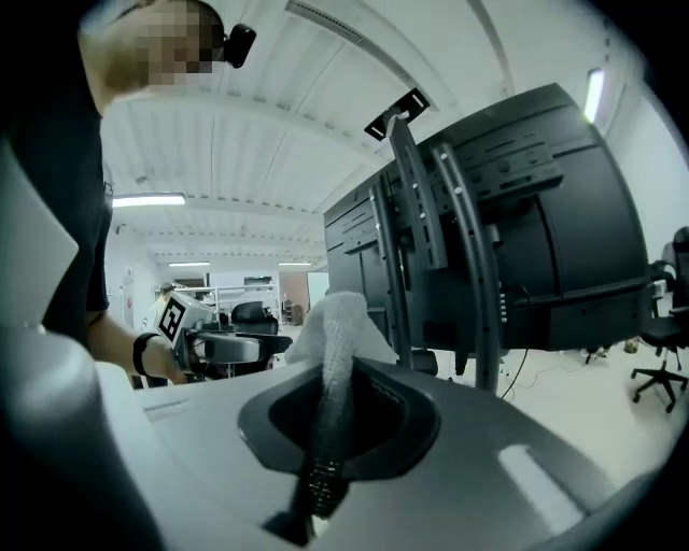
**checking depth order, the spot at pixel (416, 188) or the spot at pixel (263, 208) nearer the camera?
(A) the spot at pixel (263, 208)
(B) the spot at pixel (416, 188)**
B

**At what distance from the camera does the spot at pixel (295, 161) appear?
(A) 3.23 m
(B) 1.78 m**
B

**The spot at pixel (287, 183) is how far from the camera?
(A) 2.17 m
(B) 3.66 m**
A

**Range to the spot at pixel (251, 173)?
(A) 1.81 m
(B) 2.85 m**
A

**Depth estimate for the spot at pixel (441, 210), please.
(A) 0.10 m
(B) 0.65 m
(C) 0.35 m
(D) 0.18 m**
C

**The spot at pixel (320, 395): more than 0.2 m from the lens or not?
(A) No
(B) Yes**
A

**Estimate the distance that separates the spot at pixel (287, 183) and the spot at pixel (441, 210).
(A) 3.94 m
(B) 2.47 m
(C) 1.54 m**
B

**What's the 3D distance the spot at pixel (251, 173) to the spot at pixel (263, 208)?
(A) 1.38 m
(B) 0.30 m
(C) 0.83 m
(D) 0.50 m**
C

